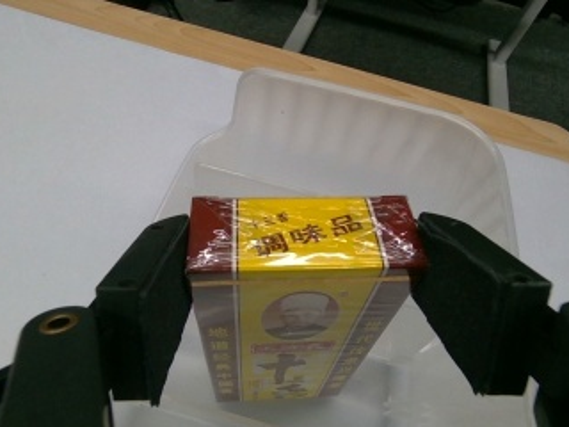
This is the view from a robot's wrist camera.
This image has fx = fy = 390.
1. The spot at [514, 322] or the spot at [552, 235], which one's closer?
The spot at [514, 322].
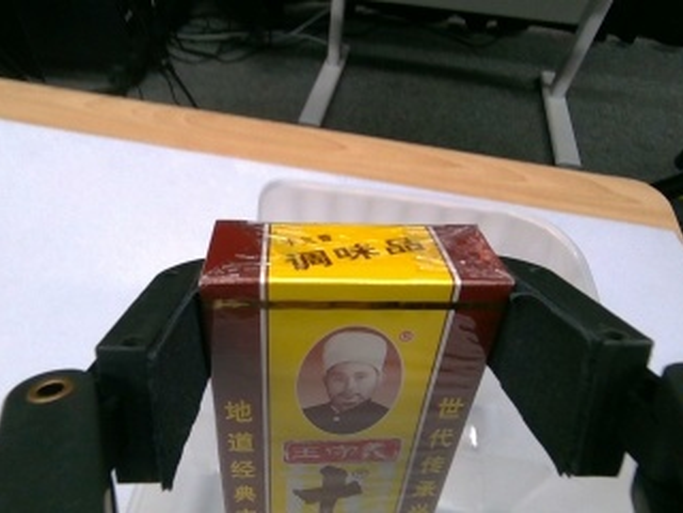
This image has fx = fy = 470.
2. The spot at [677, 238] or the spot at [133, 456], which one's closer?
The spot at [133, 456].
